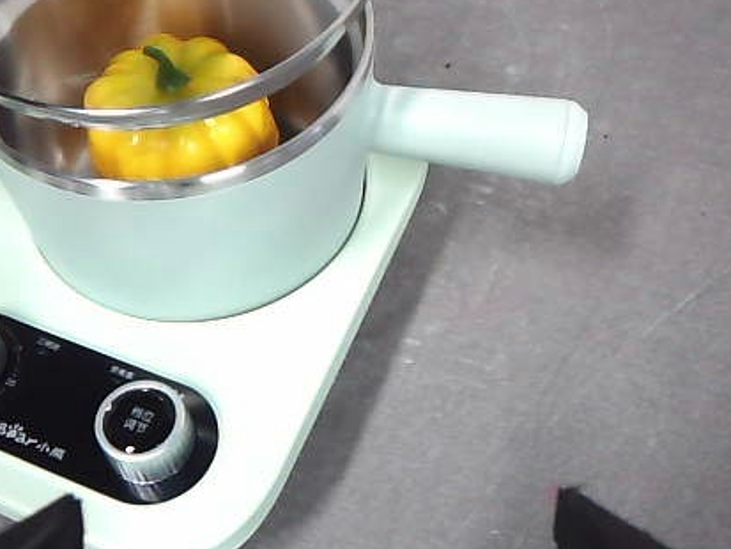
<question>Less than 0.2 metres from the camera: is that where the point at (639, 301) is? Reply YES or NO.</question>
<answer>NO.</answer>
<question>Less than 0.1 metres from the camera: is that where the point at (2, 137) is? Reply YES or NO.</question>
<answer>NO.</answer>
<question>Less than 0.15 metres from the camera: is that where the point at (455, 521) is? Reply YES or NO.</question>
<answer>NO.</answer>
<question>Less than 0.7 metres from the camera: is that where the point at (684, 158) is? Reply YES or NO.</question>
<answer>YES.</answer>
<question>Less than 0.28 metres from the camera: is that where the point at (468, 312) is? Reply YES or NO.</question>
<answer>NO.</answer>
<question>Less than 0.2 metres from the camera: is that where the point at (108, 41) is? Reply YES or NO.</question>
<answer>NO.</answer>
